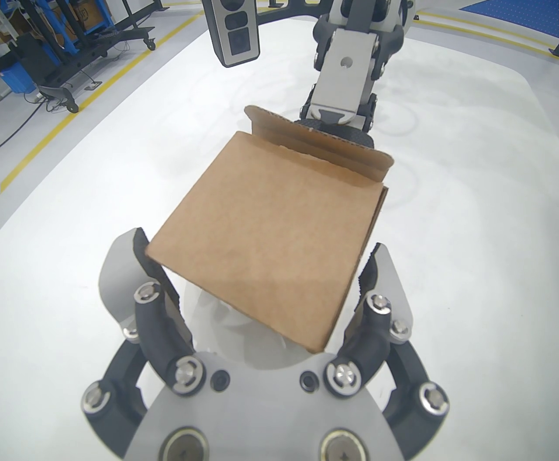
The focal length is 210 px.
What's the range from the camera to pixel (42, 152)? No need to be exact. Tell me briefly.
Roughly 1241 mm.

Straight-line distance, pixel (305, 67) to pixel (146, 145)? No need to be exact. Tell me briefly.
It's about 255 mm.

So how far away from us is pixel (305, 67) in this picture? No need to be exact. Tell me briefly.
Depth: 304 mm.

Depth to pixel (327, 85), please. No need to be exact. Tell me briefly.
101 mm, roughly.

